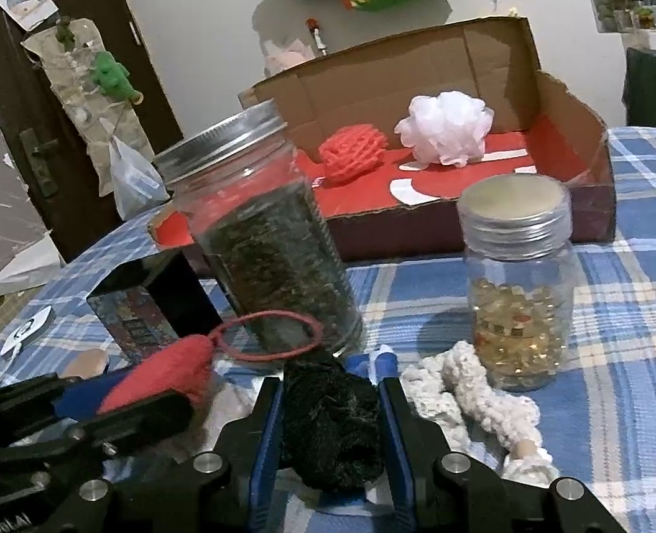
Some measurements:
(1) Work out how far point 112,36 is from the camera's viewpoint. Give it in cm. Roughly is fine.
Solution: 124
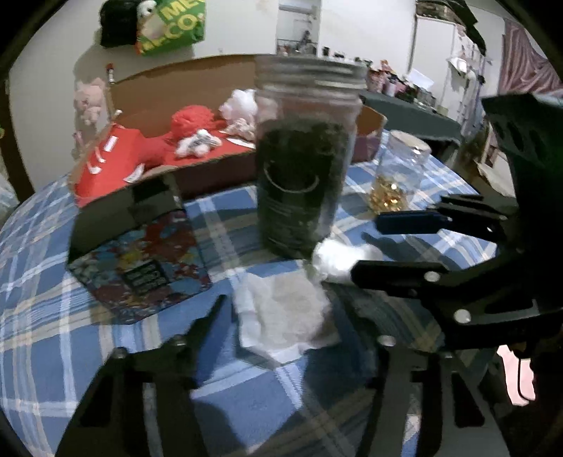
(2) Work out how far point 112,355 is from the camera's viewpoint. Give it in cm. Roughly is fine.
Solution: 6
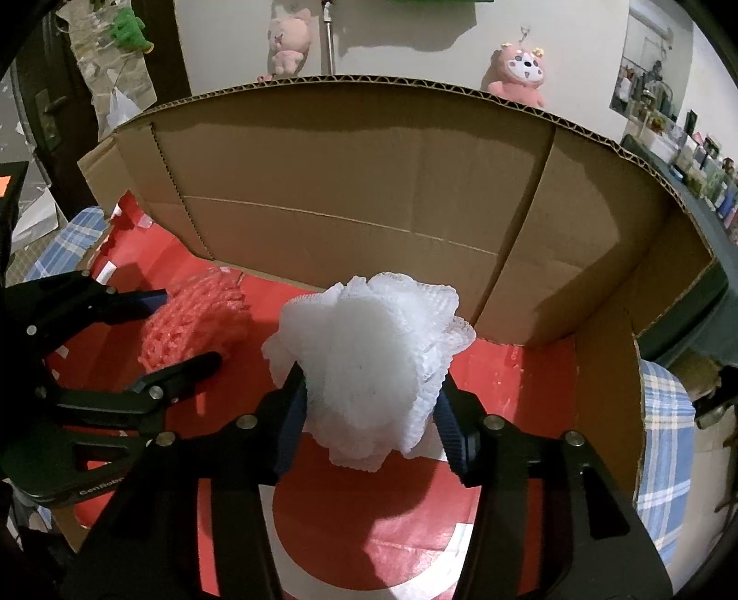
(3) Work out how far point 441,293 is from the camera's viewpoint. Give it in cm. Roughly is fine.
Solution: 11
